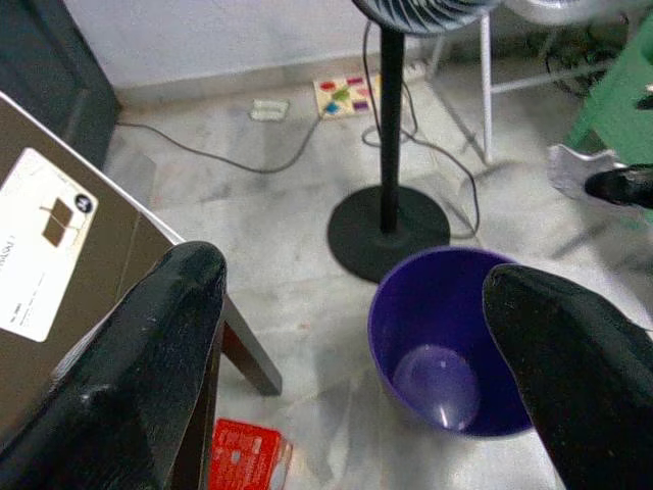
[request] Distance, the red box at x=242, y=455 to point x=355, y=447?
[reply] Around 22.1 cm.
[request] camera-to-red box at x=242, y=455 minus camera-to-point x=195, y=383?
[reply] It's 57.0 cm farther away.
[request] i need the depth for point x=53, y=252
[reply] 23.2 cm, roughly.
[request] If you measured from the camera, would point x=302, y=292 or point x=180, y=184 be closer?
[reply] Point x=302, y=292 is nearer the lens.
